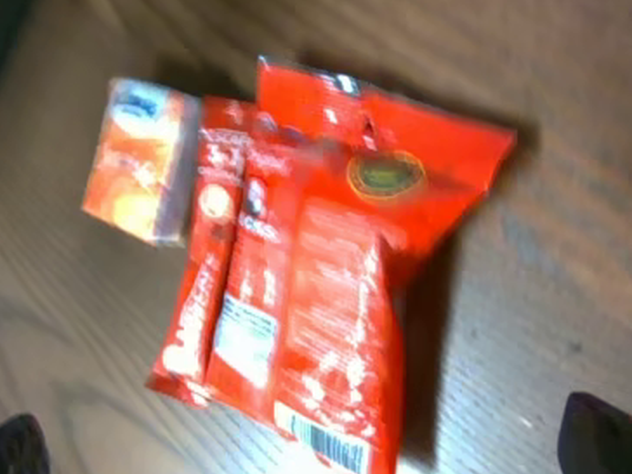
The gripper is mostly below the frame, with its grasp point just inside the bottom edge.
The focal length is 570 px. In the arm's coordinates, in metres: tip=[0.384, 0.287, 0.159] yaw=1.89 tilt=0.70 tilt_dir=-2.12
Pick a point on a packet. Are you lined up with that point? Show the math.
Packet: pixel (143, 174)
Spot straight below the gripper: (472, 363)
Offset right in the picture ≈ -0.149 m
Offset up in the picture ≈ 0.085 m
Picture right, in the arm's axes = (cos(yaw), sin(yaw)) = (cos(1.89), sin(1.89)) = (-0.314, 0.949)
Picture up, in the arm's axes = (-sin(yaw), cos(yaw)) = (-0.949, -0.314)
Move = offset right × picture right + offset up × picture up = -0.149 × (-0.314, 0.949) + 0.085 × (-0.949, -0.314) = (-0.034, -0.168) m
Goal = tip + move = (0.384, 0.287) + (-0.034, -0.168) = (0.350, 0.119) m
Distance to move = √((-0.034)² + (-0.168)²) = 0.171 m
Lined up (within 0.02 m)? 0.171 ≥ 0.02, so no
